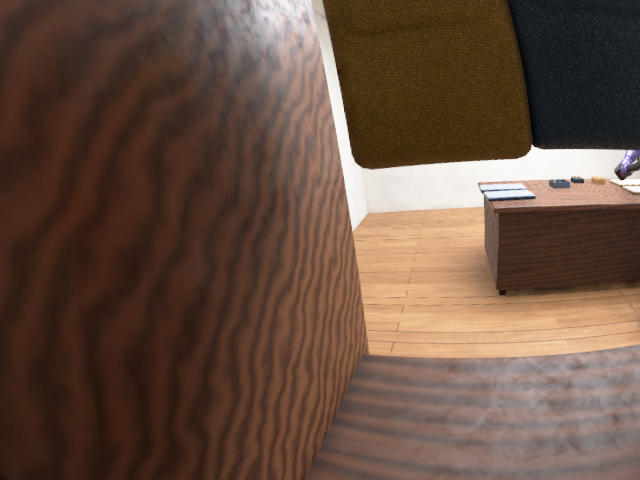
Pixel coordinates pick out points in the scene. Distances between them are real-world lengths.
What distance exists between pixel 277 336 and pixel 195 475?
188 mm

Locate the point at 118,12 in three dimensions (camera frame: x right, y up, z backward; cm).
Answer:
(-15.1, 17.1, -15.3)

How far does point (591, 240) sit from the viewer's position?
1881 millimetres

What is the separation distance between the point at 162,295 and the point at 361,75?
1.049 feet

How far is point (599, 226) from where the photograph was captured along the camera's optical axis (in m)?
1.816

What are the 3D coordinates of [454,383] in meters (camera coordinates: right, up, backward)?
(0.265, -0.283, -0.527)

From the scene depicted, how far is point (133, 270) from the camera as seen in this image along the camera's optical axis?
0.613ft

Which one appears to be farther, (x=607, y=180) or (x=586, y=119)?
(x=607, y=180)

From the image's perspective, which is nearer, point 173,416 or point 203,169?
point 173,416

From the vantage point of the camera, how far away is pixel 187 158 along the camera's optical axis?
237mm

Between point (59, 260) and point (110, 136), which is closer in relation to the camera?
point (59, 260)

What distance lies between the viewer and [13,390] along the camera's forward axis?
0.094 meters

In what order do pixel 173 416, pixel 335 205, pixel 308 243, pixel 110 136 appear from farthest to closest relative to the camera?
1. pixel 335 205
2. pixel 308 243
3. pixel 173 416
4. pixel 110 136

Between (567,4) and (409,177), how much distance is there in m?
5.269

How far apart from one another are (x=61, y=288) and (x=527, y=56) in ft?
1.551

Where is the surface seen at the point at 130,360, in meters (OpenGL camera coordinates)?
(-0.131, -0.083, -0.176)

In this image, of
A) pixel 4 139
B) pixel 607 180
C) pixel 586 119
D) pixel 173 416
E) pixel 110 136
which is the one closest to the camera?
pixel 4 139

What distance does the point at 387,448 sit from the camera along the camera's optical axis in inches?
16.73

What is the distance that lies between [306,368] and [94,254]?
338mm

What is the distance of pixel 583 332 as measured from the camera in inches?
63.96

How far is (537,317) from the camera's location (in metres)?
1.966

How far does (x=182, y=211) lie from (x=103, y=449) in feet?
0.628

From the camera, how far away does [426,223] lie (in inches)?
181.27
